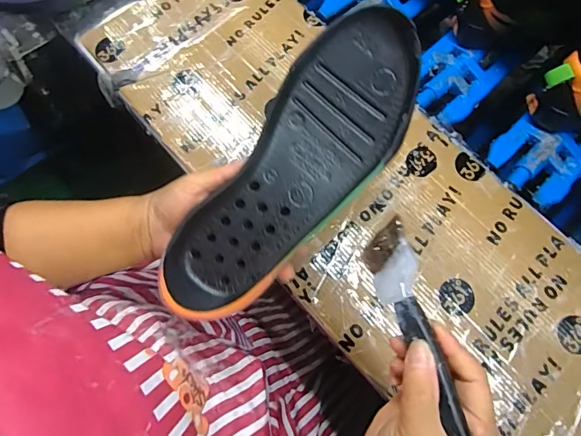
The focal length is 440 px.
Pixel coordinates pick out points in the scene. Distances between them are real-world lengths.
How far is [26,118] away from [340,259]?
0.95 metres

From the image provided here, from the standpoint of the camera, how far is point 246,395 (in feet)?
1.32

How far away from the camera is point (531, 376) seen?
1.351 ft

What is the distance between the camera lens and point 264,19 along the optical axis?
1.654 ft

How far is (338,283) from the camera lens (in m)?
0.43

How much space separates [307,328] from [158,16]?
17.83 inches

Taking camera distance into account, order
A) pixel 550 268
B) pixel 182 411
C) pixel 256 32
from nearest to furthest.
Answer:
pixel 182 411, pixel 550 268, pixel 256 32

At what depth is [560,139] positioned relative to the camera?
1.658ft

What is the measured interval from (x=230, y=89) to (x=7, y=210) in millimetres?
244

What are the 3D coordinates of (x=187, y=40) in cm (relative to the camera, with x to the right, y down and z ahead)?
(-12.1, -21.0, 49.9)

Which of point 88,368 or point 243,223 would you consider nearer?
point 88,368

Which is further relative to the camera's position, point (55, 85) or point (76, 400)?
point (55, 85)

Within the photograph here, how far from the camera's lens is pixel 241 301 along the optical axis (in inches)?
13.97

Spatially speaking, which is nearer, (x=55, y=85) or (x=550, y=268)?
(x=550, y=268)

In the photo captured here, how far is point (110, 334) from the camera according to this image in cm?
28.9

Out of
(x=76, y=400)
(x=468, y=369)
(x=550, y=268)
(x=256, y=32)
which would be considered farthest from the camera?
(x=256, y=32)

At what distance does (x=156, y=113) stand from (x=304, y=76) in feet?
0.67

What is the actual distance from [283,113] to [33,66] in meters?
0.44

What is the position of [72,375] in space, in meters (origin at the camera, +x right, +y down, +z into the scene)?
(-0.115, 0.082, 0.245)

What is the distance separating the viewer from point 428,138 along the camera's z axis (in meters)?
0.47

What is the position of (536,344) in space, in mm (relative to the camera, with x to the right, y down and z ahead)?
(226, 114, 416)

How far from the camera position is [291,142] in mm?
355
